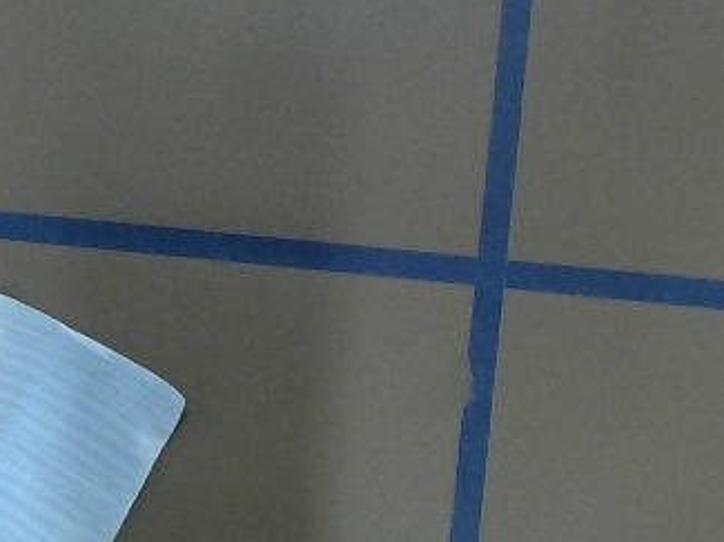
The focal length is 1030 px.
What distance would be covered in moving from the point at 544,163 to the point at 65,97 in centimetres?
16.8

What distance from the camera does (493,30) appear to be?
0.351m

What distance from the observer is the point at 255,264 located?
0.355m

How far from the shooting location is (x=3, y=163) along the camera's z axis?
360mm

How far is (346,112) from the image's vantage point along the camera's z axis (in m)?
0.354

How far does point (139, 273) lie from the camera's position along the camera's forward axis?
0.357m

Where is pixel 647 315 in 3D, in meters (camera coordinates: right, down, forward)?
(0.096, 0.015, 0.348)

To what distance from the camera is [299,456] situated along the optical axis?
35.4cm

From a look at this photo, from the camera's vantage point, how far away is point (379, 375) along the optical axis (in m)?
0.352

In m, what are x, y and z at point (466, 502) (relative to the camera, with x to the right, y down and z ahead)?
(0.036, 0.079, 0.350)

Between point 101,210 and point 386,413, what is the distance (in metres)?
0.121

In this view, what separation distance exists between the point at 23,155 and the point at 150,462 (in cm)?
11.6

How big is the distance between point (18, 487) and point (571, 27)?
0.810 ft

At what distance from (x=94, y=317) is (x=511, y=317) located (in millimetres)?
144

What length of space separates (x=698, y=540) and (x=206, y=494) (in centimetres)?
16.7

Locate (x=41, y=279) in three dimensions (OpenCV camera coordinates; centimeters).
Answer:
(-11.2, 0.3, 35.9)

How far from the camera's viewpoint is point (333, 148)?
35.4 centimetres

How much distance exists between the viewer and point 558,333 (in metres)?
0.349
